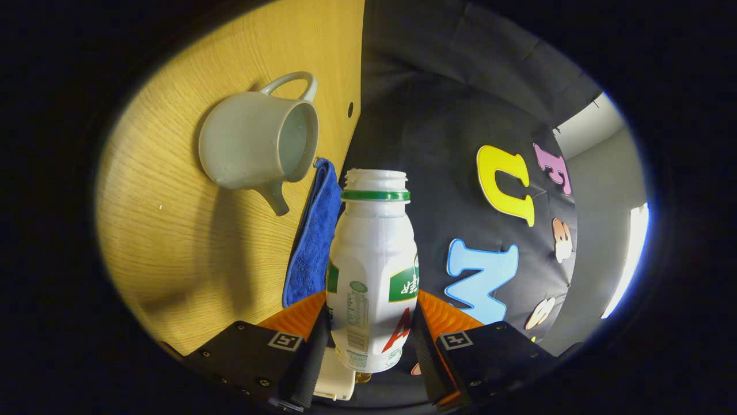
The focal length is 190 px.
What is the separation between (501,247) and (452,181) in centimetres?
28.6

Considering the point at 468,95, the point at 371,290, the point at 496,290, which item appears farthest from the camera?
the point at 468,95

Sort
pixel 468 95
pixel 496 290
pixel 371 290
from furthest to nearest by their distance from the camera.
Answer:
pixel 468 95, pixel 496 290, pixel 371 290

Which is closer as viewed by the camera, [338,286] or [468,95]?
[338,286]

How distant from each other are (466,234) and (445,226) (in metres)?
0.072

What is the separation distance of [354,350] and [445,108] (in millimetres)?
788

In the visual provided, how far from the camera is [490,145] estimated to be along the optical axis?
1.829ft

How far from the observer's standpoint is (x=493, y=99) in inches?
21.27

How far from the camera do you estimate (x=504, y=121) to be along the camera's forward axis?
1.817ft

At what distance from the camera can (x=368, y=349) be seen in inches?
3.44

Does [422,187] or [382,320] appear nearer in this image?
[382,320]

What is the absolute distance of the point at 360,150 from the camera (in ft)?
1.801

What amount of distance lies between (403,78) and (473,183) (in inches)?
20.61

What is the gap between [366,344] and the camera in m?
0.087

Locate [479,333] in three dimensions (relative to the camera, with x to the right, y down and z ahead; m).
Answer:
(0.052, 0.066, 0.057)

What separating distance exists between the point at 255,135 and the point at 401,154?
514mm

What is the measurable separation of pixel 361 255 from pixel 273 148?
0.236 feet

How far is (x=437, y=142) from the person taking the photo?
548mm

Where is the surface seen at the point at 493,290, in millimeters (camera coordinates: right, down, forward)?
(376, 273, 419)

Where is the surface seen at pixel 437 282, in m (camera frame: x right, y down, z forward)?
(0.178, 0.211, 0.431)

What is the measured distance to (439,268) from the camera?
440 mm

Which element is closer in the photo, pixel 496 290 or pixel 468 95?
pixel 496 290

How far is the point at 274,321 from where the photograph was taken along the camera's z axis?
7.5cm
